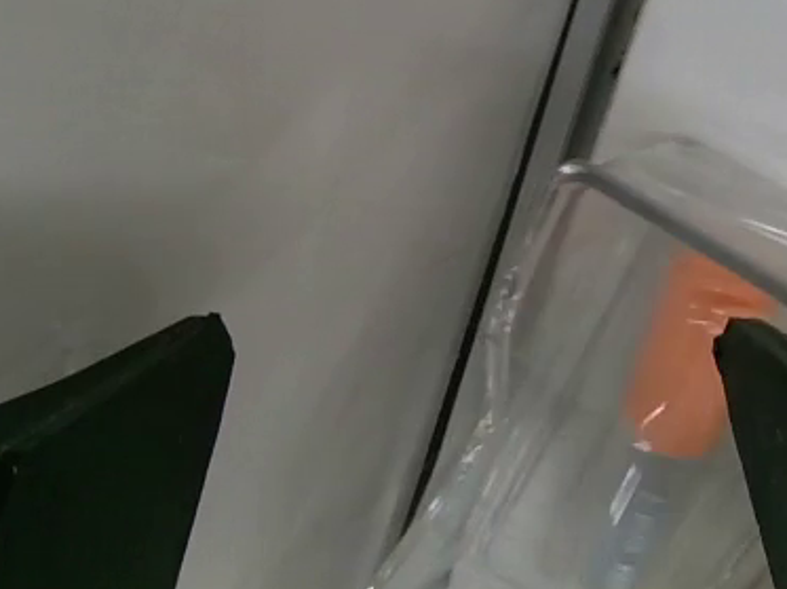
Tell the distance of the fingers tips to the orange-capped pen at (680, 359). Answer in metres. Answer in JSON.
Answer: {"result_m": 0.078}
